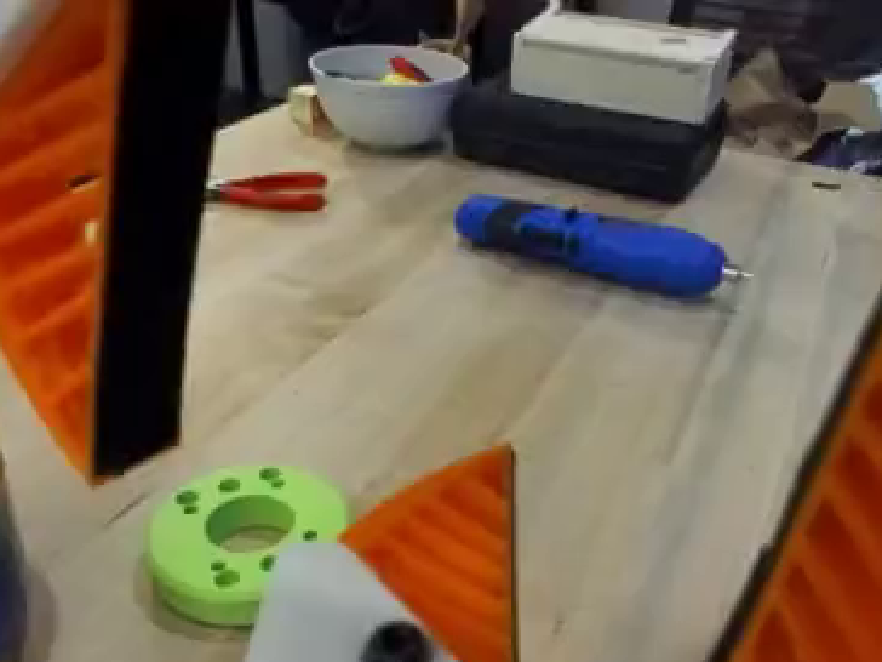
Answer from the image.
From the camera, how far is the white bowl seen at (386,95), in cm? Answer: 80cm
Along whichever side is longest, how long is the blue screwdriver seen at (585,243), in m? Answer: 0.21m
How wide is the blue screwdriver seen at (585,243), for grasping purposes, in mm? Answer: 45mm
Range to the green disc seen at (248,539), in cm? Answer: 40cm
